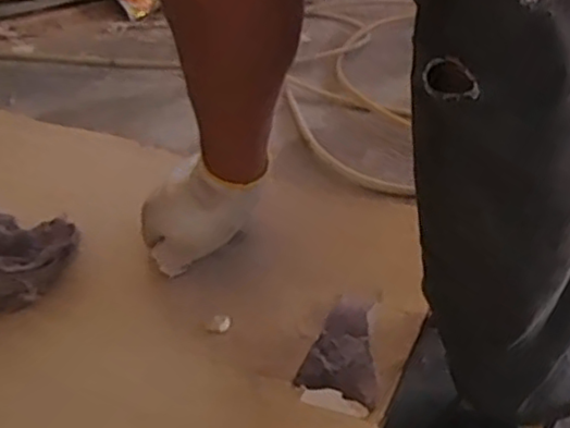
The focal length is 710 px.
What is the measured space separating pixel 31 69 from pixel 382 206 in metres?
0.645

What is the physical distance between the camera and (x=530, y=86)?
346 mm

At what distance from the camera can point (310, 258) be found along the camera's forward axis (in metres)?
0.921

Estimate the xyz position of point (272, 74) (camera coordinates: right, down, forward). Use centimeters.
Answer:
(-0.7, -10.2, 51.8)

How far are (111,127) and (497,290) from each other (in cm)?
79.5

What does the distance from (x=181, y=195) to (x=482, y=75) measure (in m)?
0.326

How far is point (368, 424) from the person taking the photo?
503 millimetres

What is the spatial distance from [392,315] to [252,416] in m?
0.141

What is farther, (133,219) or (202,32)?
(133,219)

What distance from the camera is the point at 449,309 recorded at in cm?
44.6

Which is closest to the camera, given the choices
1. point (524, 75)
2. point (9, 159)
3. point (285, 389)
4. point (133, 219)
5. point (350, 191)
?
point (524, 75)

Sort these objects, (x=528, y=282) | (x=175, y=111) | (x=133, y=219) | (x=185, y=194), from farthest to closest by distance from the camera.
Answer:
(x=175, y=111) > (x=133, y=219) > (x=185, y=194) > (x=528, y=282)

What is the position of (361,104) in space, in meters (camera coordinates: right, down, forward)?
(0.127, -0.178, 1.129)

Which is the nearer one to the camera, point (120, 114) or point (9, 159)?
point (9, 159)

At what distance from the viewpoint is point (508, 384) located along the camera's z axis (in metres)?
0.502

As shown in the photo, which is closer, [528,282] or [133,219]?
[528,282]

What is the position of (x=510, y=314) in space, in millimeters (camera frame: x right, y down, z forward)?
(151, 67, 456)

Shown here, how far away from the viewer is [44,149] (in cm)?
81.3

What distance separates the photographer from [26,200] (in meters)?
0.733

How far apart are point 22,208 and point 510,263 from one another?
1.590 feet

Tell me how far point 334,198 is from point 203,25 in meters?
0.507

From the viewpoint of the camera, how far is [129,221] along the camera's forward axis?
2.326ft

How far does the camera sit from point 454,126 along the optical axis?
1.220ft
